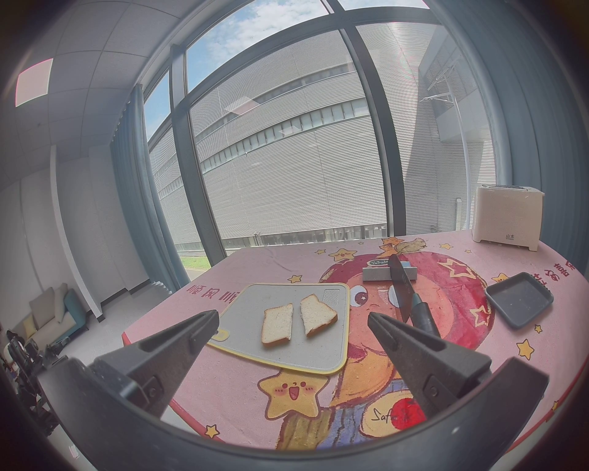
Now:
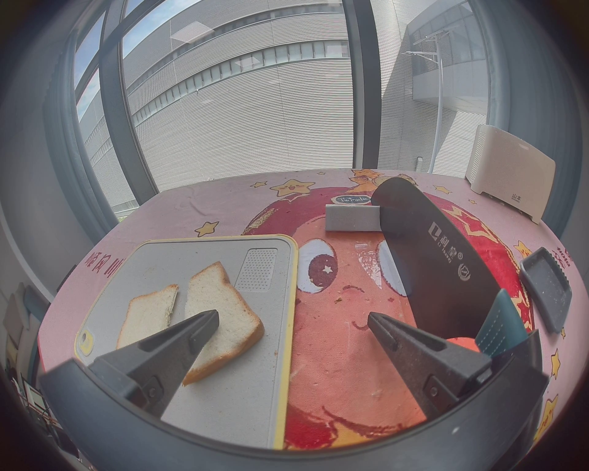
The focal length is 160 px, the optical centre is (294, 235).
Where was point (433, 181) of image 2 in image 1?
[440, 239]
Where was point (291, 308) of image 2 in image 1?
[348, 312]
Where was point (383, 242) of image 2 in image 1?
[391, 285]
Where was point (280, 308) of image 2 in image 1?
[343, 311]
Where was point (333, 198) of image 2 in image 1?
[368, 262]
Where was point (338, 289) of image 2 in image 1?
[368, 305]
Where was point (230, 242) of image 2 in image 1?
[313, 286]
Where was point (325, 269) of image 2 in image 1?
[362, 297]
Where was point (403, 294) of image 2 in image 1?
[397, 306]
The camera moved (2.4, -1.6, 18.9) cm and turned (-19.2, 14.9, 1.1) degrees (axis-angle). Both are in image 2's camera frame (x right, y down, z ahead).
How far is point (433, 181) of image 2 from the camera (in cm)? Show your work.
Same point in image 1: (440, 239)
Lens distortion: too large to triangulate
Estimated depth ≈ 27.7 cm
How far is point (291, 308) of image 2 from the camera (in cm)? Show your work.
Same point in image 1: (348, 312)
Lens distortion: too large to triangulate
Estimated depth ≈ 10.8 cm
